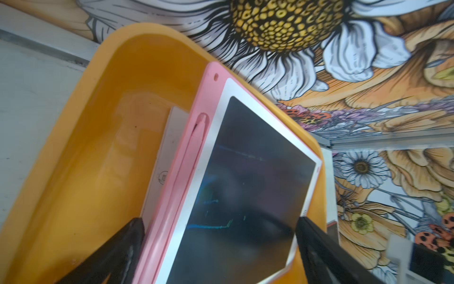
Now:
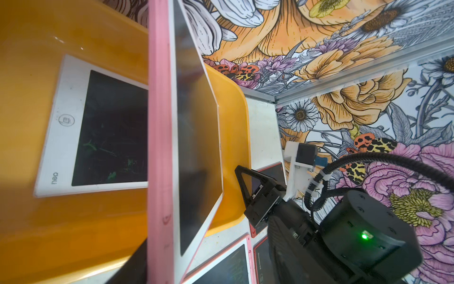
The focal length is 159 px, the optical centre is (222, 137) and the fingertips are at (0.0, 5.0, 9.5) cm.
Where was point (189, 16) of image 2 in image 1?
[288, 67]
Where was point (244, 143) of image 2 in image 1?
[320, 215]
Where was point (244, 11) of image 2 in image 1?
[355, 67]
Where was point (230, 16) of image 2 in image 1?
[335, 70]
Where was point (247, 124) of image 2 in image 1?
[324, 189]
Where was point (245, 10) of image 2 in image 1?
[356, 66]
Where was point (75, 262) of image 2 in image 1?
out of view
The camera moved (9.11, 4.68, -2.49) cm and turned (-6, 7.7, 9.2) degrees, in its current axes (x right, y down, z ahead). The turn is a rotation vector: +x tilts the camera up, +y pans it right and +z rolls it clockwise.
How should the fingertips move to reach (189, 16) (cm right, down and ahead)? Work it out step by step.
Match in image 1: (288, 67)
Lens distortion: small
Without the rotation = (288, 67) rotated by (6, -7.7, -9.2) degrees = (254, 41)
Parallax in x = 254 - 189 = 65 px
Pixels from centre = 254 - 222 = 32 px
Depth = (focal length * move right - pixels from centre * move ahead) / parallax = (159 * 9.11 - 32 * (-2.49)) / 65 = (1448.49 - (-79.68)) / 65 = 1528.17 / 65 = 23.5 cm
Right of the camera ~ -4.8 cm
Down from the camera ~ -16.7 cm
From the fingertips = (right, down, depth) - fingertips = (-4.8, -16.7, 23.5) - (0.0, 5.0, 9.5) = (-4.8, -21.7, 14.0) cm
Between the fingers? no
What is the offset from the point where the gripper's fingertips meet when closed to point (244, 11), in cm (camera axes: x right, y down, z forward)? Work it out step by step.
Match in image 1: (355, 67)
Lens distortion: small
Without the rotation = (355, 67) rotated by (6, -7.7, -9.2) degrees = (315, 35)
Parallax in x = 315 - 244 = 71 px
Pixels from centre = 315 - 222 = 93 px
Depth = (focal length * move right - pixels from centre * move ahead) / parallax = (159 * 9.11 - 93 * (-2.49)) / 71 = (1448.49 - (-231.57)) / 71 = 1680.06 / 71 = 23.7 cm
Right of the camera ~ 3.4 cm
Down from the camera ~ -17.6 cm
From the fingertips = (right, down, depth) - fingertips = (3.4, -17.6, 23.7) - (0.0, 5.0, 9.5) = (3.4, -22.6, 14.2) cm
Between the fingers? no
